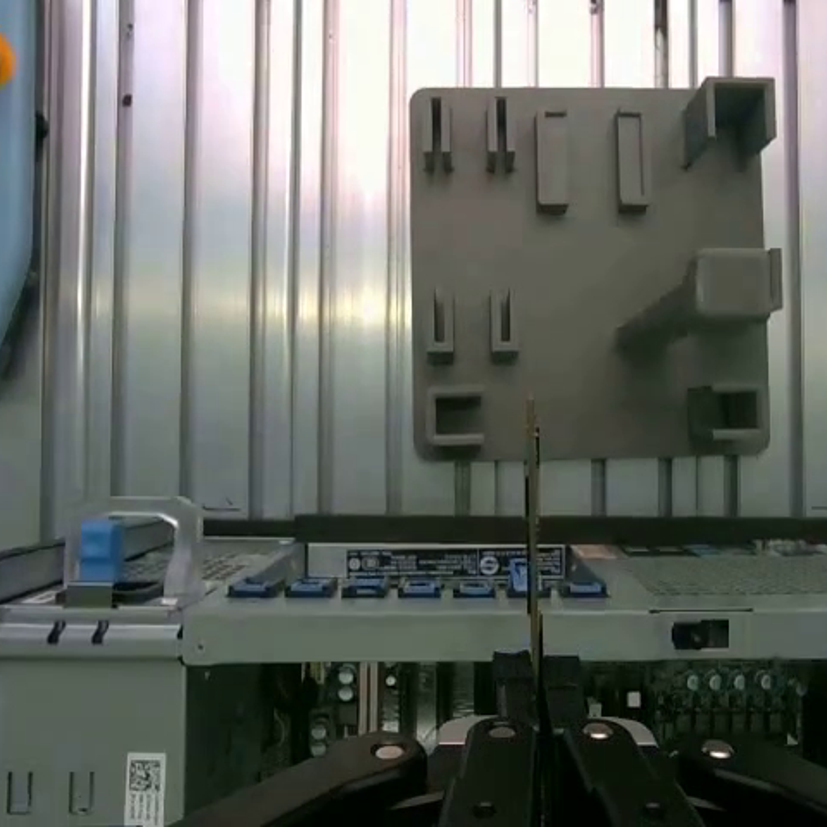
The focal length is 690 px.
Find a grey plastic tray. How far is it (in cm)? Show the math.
Pixel: (595, 276)
Edge pixels: (592, 90), (599, 457)
Apparent span = sqrt((599 - 592)^2 + (457 - 90)^2) = 367 px
Real span ≈ 21.4 cm
Depth = focal length * real span / apparent span = 690 * 21.4 / 367 = 40.2 cm
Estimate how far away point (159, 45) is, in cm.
39.8
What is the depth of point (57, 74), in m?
0.400
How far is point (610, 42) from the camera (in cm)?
40.9
